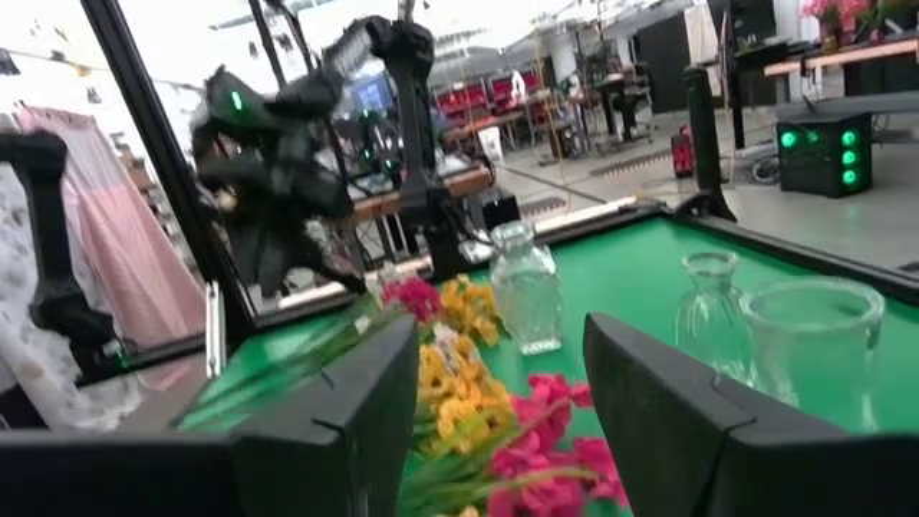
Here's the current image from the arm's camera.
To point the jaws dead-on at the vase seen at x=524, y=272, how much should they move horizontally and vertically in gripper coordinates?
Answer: Right 0.054 meters, down 0.120 meters.
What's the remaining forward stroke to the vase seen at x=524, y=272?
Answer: 0.328 meters.
